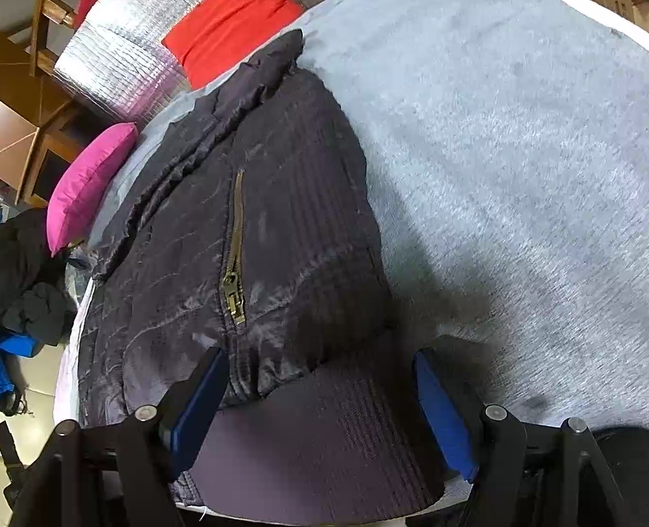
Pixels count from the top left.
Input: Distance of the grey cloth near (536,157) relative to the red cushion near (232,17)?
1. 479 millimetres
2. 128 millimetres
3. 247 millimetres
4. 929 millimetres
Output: 4
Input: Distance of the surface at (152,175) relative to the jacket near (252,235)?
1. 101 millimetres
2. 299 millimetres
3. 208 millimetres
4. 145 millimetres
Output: 2
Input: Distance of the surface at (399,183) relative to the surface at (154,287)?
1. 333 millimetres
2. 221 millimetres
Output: 2
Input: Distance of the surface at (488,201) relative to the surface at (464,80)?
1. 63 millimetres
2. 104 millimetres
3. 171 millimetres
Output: 2
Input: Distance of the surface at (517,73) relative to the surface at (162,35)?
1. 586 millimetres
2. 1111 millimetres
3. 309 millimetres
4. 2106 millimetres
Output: 2
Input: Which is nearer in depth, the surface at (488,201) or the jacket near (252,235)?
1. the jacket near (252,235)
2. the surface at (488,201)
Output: 2
